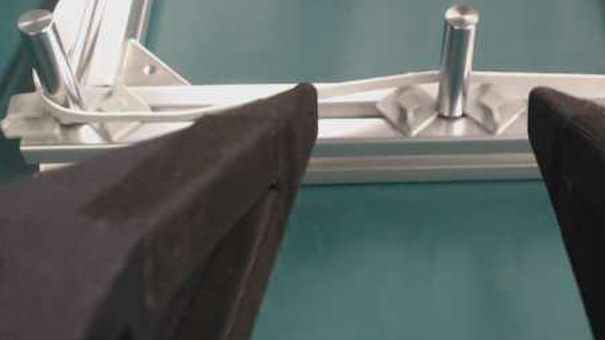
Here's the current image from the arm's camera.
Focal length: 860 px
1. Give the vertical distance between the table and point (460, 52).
around 0.068 metres
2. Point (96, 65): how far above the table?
around 0.027 metres
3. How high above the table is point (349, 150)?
around 0.023 metres
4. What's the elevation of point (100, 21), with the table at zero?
around 0.024 metres
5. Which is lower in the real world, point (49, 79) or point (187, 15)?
point (187, 15)
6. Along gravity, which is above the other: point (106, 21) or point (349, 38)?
point (106, 21)
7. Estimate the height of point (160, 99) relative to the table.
around 0.027 metres
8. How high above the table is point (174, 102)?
around 0.027 metres
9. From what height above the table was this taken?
around 0.299 metres
